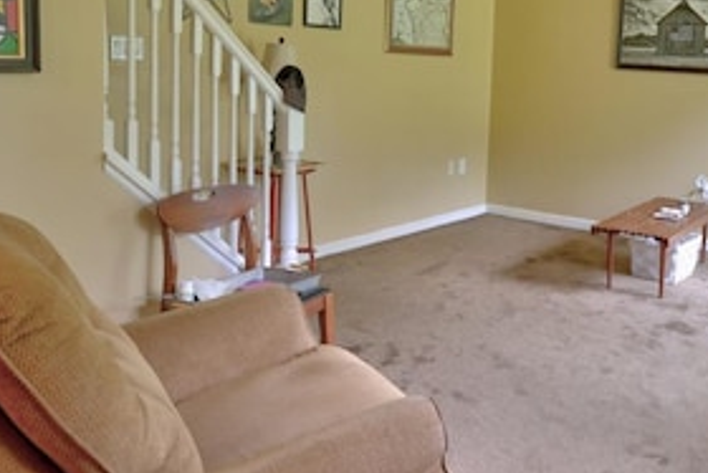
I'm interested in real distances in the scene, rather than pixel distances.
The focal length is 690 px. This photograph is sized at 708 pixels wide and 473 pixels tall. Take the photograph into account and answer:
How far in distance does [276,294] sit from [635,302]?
92.9 inches

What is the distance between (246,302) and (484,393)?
3.80 feet

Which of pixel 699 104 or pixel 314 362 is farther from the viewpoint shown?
pixel 699 104

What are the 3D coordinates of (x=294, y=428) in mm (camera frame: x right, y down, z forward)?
(-118, 443, 1807)

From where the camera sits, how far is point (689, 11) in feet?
14.7

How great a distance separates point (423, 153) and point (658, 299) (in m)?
2.21

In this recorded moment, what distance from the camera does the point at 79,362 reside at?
1.24 metres

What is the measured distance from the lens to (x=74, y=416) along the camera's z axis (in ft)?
4.03

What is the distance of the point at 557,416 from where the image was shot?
8.73ft

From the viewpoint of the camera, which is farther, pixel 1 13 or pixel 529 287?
pixel 529 287

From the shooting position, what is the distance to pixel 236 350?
211 centimetres

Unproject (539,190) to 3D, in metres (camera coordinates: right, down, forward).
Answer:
(1.57, -0.38, 5.66)

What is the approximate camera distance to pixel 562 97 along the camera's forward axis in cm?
536

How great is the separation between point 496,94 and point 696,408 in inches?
145

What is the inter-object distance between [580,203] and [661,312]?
1936mm

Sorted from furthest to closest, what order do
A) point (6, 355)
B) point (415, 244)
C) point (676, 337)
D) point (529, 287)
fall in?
point (415, 244), point (529, 287), point (676, 337), point (6, 355)

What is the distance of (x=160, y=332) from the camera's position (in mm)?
2035

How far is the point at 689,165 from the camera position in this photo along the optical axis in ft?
15.5

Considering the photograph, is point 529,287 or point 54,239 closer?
point 54,239

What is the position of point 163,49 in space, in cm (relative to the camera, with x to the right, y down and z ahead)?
(-92, -96, 364)

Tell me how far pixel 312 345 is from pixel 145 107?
1.94 m

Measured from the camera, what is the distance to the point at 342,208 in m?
4.83

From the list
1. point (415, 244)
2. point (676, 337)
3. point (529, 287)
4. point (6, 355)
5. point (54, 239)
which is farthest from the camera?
point (415, 244)
